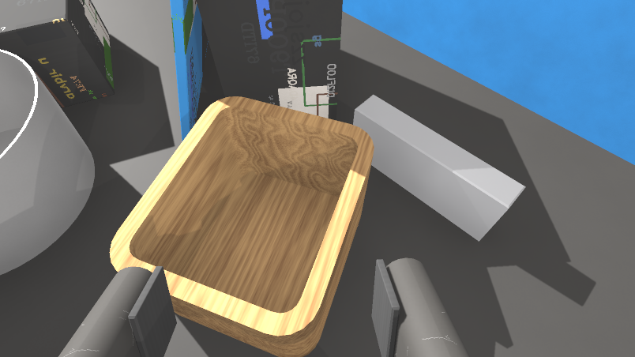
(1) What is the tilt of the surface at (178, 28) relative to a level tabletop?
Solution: Approx. 90°
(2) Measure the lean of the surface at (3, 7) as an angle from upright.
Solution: Approx. 90°
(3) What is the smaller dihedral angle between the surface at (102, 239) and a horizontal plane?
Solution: Approx. 0°
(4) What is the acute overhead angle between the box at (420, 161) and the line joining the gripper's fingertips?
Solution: Approx. 47°
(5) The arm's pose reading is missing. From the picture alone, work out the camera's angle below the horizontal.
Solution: Approx. 56°
